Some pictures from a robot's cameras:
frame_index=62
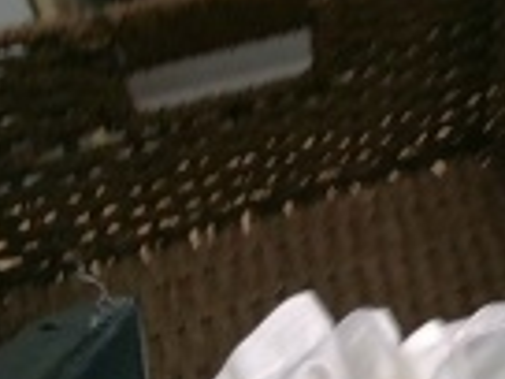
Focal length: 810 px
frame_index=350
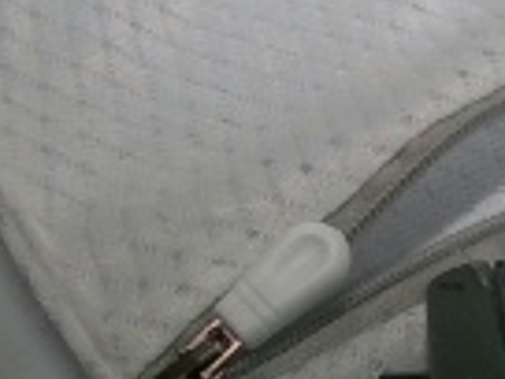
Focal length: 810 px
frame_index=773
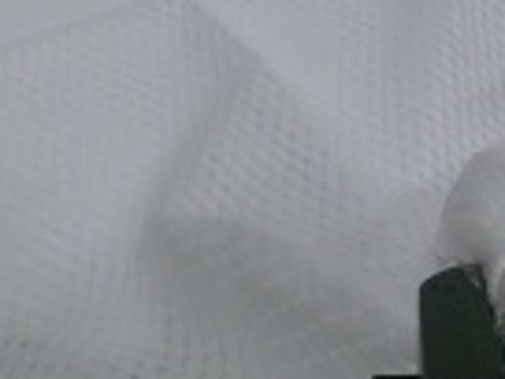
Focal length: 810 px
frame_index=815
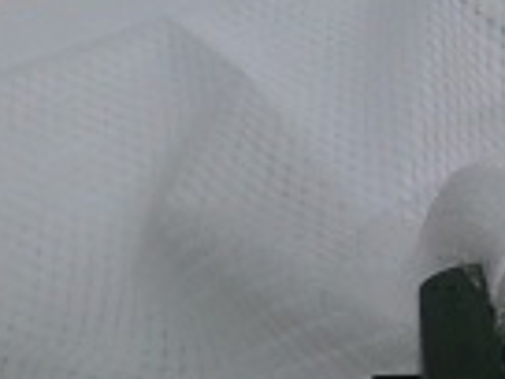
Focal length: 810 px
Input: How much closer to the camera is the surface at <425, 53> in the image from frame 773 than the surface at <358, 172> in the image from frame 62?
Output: 8.0 cm.
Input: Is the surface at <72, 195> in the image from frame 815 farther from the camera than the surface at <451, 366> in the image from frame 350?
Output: Yes.
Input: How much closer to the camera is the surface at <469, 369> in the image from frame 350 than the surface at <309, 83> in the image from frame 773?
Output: 23.9 cm.
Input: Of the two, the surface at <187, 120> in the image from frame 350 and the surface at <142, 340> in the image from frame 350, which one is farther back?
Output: The surface at <187, 120> in the image from frame 350.
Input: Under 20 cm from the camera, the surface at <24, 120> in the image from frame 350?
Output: Yes.
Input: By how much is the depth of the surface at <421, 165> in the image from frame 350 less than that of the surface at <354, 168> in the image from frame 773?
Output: 16.0 cm.
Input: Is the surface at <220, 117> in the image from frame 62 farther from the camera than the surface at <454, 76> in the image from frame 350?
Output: Yes.
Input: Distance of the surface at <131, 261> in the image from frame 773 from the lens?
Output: Around 26.1 cm.
